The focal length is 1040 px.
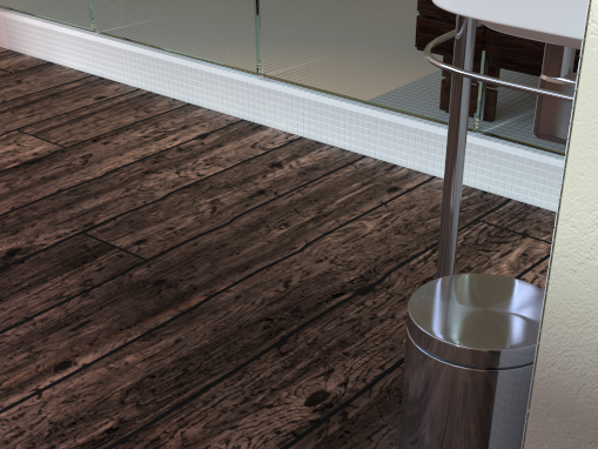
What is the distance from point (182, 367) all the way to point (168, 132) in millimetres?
1150

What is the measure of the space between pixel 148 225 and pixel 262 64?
0.71 m

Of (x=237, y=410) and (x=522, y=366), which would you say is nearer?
(x=522, y=366)

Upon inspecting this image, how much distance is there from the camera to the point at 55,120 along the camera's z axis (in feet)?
9.64

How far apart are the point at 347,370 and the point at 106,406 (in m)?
0.42

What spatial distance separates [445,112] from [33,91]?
133 centimetres

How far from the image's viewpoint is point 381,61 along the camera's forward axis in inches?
101

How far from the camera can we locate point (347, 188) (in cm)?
250

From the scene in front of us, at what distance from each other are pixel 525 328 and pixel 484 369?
83mm

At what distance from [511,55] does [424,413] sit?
43.9 inches

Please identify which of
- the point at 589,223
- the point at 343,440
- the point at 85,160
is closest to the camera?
the point at 589,223

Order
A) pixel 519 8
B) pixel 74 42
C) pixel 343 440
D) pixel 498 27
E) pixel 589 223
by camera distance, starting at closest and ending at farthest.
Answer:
pixel 589 223 → pixel 519 8 → pixel 498 27 → pixel 343 440 → pixel 74 42

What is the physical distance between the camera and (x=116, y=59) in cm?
319

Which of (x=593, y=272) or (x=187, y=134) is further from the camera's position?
(x=187, y=134)

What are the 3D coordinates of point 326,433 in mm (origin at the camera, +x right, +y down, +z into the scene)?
(43, 335, 1657)

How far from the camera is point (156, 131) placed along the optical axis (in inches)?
113

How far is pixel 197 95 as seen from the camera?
3.02 meters

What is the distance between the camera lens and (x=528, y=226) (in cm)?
231

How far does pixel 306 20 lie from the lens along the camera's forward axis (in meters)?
2.68

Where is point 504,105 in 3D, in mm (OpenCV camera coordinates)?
(469, -271, 2386)

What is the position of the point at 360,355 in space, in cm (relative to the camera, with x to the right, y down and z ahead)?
(11, 23, 185)

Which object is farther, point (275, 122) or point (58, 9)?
point (58, 9)

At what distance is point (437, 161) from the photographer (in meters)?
2.54
